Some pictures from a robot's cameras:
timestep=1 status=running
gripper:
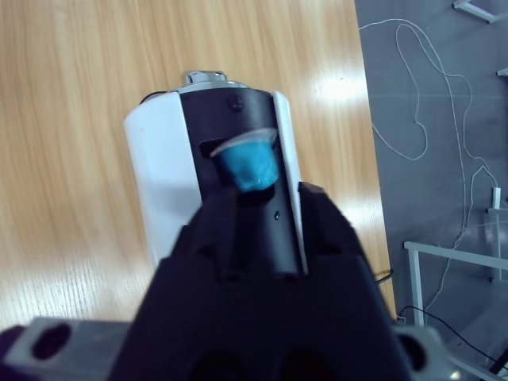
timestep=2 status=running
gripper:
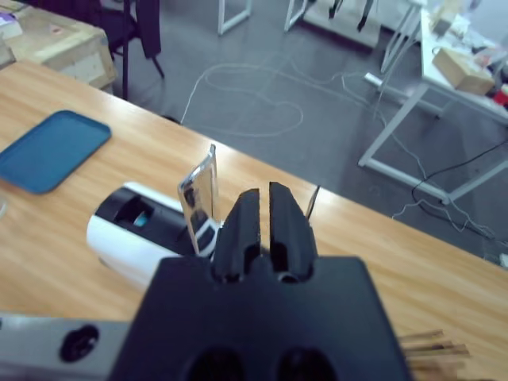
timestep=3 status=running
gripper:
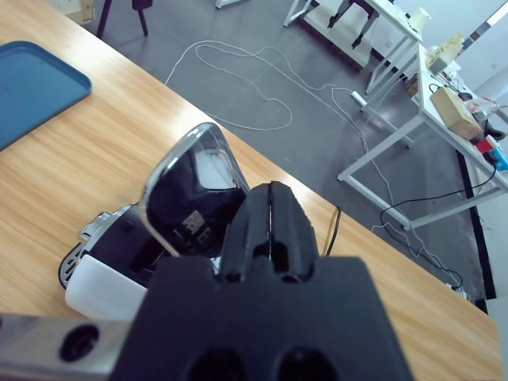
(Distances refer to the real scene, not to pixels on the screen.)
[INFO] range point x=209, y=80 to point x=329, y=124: 1.104 metres
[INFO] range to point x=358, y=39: 3.003 metres
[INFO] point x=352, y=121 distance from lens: 2.358 metres
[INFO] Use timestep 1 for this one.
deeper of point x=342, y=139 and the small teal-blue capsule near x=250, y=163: point x=342, y=139
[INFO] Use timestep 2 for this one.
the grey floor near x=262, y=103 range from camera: 2.001 metres
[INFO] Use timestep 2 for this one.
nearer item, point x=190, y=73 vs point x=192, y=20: point x=190, y=73
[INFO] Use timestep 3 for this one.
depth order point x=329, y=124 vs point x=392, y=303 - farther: point x=329, y=124
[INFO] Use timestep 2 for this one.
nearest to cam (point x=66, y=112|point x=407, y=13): point x=66, y=112
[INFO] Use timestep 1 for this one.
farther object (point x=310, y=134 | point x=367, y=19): point x=367, y=19
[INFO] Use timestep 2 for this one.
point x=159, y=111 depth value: 1.734 metres
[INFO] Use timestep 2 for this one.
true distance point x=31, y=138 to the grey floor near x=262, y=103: 1.690 metres
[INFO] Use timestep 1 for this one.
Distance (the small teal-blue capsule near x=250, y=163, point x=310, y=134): 0.313 metres
